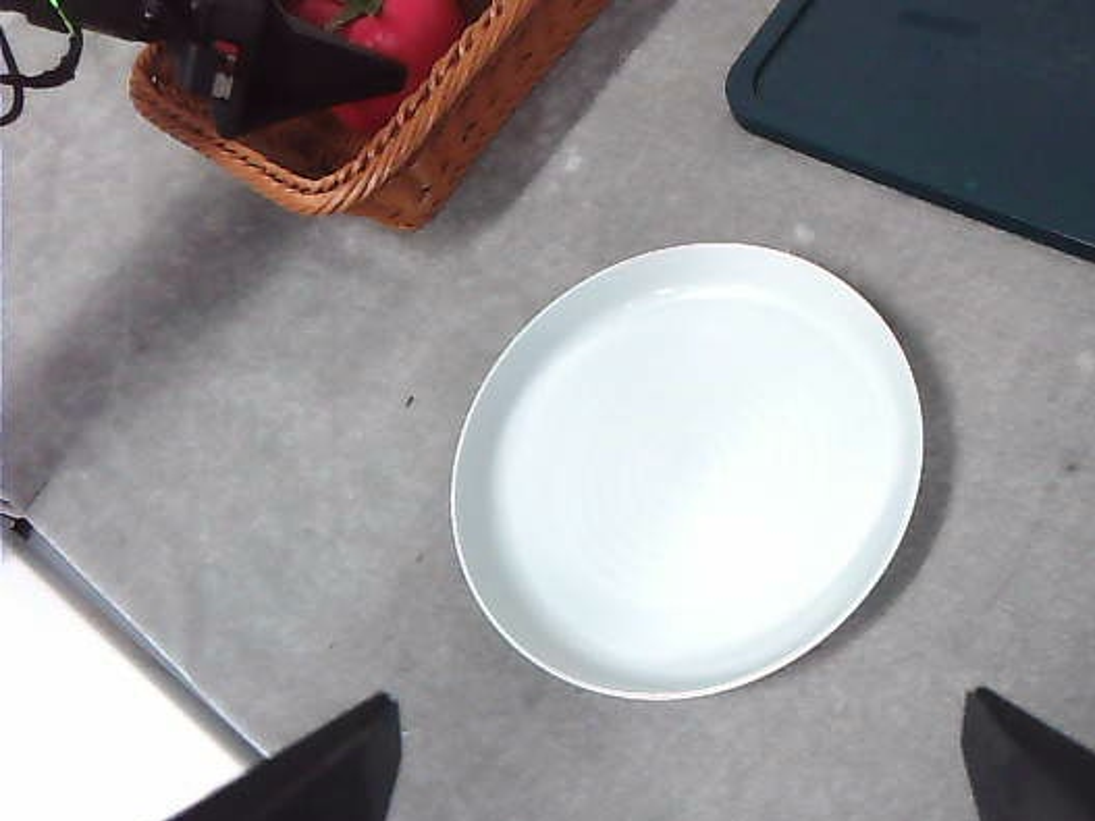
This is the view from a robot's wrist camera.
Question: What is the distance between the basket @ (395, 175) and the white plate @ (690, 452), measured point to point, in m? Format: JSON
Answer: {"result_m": 0.186}

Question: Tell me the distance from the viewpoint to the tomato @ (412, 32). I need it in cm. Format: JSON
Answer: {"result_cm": 43.9}

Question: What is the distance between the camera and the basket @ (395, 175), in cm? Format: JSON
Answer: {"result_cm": 41.6}

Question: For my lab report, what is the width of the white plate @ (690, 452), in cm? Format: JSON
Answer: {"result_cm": 18.4}

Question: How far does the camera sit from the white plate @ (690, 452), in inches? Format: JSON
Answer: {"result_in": 14.6}

